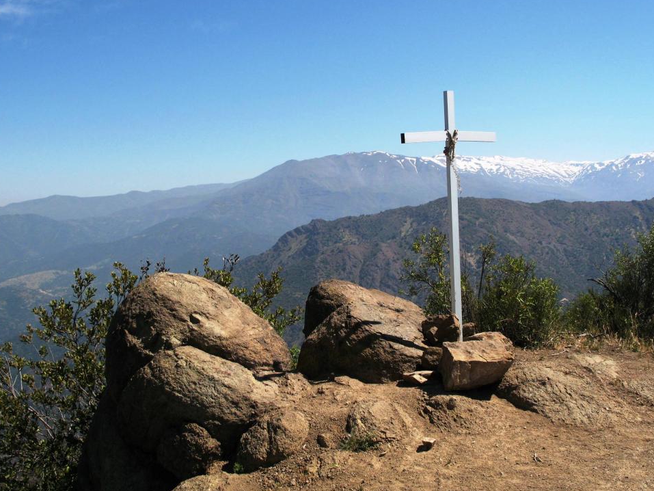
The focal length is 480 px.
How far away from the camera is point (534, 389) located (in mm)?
6731

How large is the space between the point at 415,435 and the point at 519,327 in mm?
4606

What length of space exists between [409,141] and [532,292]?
4582 mm

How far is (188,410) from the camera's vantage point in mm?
6365

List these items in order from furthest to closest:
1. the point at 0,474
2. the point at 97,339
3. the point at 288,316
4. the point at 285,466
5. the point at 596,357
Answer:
1. the point at 288,316
2. the point at 97,339
3. the point at 0,474
4. the point at 596,357
5. the point at 285,466

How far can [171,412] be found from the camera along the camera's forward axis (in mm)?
6405

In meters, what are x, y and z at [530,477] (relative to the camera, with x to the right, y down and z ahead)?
(2.16, 2.46, 5.10)

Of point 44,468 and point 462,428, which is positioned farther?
point 44,468

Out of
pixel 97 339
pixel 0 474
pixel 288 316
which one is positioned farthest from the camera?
pixel 288 316

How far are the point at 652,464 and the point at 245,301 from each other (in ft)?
31.7

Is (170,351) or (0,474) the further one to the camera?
(0,474)

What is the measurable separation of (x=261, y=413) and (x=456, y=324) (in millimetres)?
3392

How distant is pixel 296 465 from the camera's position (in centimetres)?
574

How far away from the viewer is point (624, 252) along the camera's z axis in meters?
12.0

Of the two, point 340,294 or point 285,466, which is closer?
point 285,466

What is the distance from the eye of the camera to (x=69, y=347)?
35.9 feet

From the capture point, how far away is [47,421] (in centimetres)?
1136

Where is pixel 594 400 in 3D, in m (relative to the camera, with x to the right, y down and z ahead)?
(3.67, 2.13, 6.61)

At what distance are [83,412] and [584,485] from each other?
9.40 metres

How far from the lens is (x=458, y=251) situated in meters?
8.18

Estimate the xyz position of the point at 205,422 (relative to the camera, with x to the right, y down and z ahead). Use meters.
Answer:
(-1.59, 2.32, 6.32)

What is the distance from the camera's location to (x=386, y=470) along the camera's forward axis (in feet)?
17.9

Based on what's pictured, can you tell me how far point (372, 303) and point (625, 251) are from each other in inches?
299
